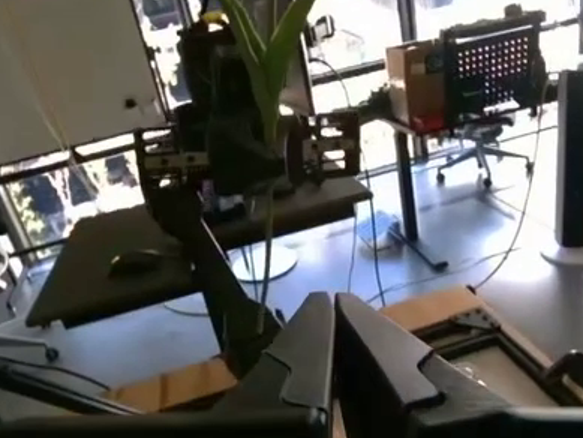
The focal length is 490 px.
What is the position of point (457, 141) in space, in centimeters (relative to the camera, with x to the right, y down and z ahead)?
(131.0, -60.6, 381.3)

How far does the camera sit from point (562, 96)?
86.73 inches

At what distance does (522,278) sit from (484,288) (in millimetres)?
199

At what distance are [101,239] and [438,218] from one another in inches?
91.69

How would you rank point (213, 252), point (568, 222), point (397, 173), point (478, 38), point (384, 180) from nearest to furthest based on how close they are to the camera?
point (213, 252) < point (478, 38) < point (568, 222) < point (397, 173) < point (384, 180)

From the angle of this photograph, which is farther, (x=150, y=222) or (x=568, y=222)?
(x=568, y=222)

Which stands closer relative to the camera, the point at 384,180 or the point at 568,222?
the point at 568,222

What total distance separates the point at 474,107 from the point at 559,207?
0.685 m

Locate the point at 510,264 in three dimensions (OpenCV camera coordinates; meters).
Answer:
(1.131, 0.237, 2.484)

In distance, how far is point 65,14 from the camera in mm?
2789

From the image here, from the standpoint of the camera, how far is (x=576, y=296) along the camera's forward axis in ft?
7.036

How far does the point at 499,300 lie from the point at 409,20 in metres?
2.211

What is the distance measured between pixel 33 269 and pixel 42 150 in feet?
2.796

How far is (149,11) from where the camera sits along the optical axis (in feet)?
10.674

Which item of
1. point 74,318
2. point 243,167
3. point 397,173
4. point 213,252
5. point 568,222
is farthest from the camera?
point 397,173

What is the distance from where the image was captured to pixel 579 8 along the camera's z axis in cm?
377.7

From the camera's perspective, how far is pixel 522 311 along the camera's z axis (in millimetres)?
2128

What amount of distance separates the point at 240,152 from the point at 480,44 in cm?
211.6

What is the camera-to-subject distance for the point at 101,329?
2.620 meters

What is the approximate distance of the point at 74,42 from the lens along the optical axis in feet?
9.275

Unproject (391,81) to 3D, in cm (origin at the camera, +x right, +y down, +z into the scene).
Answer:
(50.7, -69.0, 245.0)

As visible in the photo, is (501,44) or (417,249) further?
(417,249)

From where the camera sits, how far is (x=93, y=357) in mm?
2391
